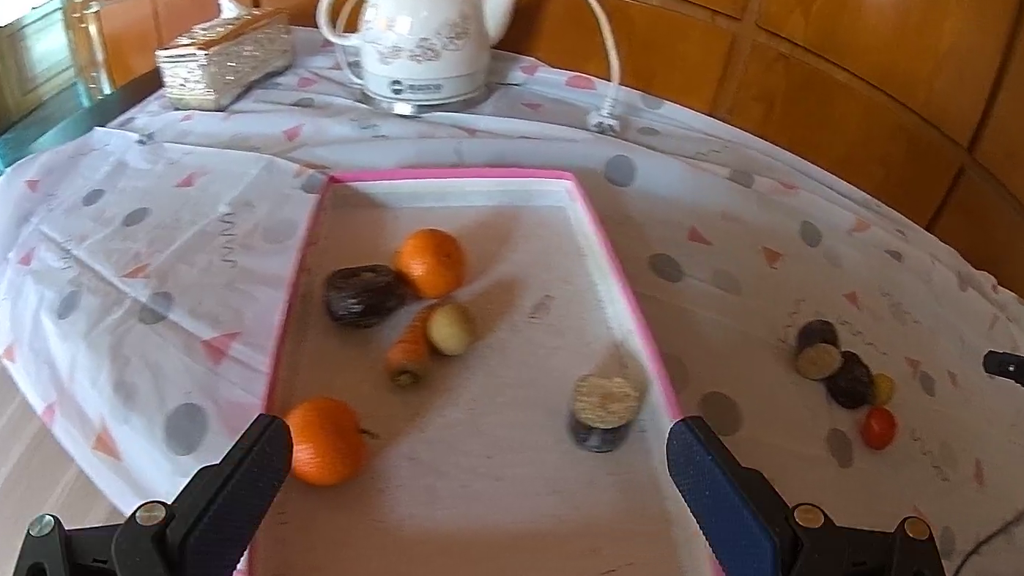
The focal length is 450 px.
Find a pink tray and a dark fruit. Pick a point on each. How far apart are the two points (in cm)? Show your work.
Pink tray: at (480, 533), depth ≈ 17.5 cm
Dark fruit: at (357, 294), depth ≈ 23.0 cm
Offset in the image plane ≈ 12.1 cm
Depth offset = 23.0 − 17.5 = 5.5 cm
Distance = √(offset in the image plane² + depth offset²) = √(12.1² + 5.5²) = 13.3 cm
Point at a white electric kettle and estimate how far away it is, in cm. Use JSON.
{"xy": [427, 34], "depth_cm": 40.1}
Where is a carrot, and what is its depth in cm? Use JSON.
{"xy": [406, 361], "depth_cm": 21.4}
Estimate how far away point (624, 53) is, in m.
0.48
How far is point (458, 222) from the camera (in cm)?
32.4
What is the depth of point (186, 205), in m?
0.33
